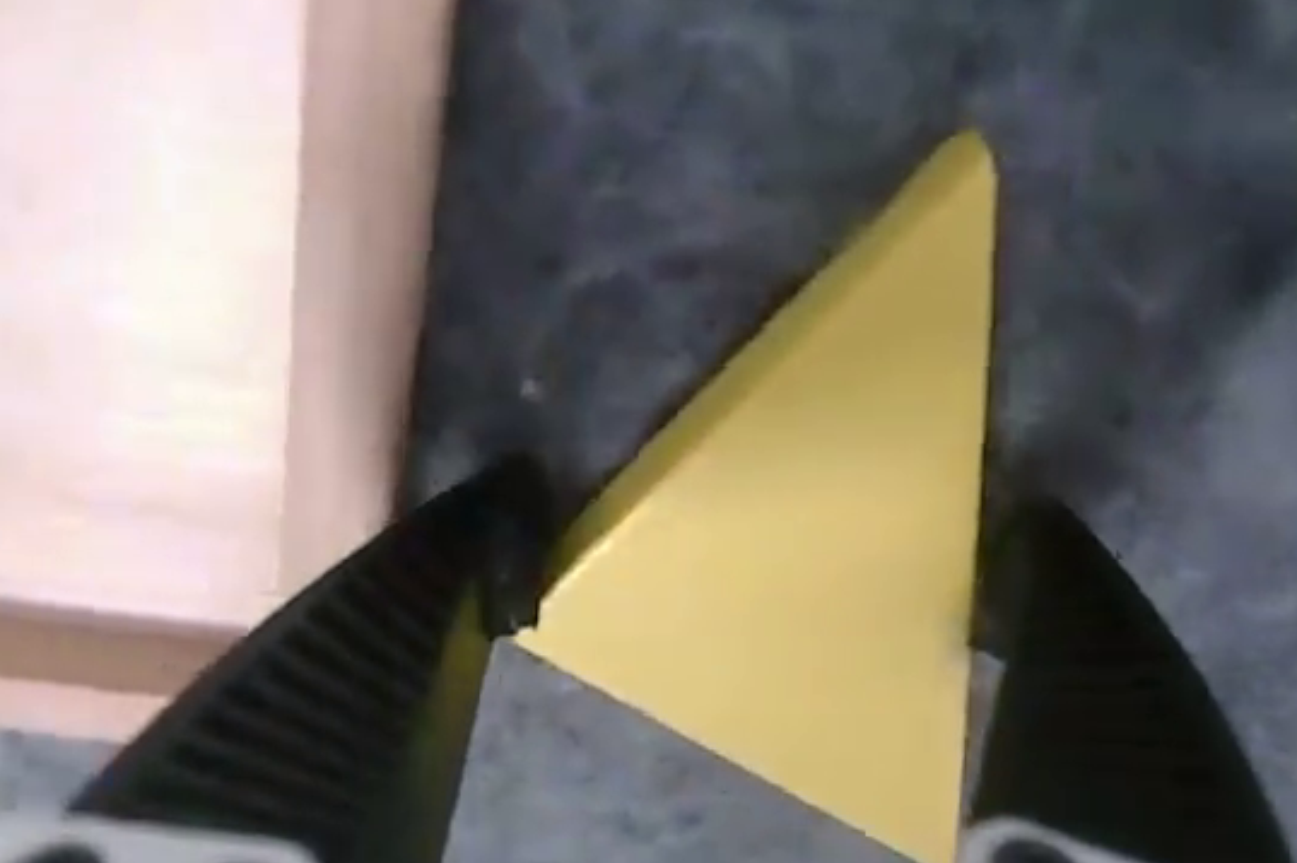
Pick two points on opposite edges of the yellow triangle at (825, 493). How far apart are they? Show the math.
Real size ≈ 3.5 cm
Endpoints: (616, 481), (977, 503)
Size in pixels = sqrt((977 - 616)^2 + (503 - 481)^2) = 362 px
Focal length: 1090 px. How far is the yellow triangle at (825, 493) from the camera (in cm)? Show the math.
Distance from the camera = focal length * real size / size in pixels = 1090 * 3.5 / 362 = 10.5 cm
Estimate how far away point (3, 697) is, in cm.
12.4
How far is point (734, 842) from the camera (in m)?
0.15
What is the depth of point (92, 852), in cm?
7.2
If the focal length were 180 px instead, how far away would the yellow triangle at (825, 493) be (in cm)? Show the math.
Distance from the camera = focal length * real size / size in pixels = 180 * 3.5 / 362 = 1.7 cm
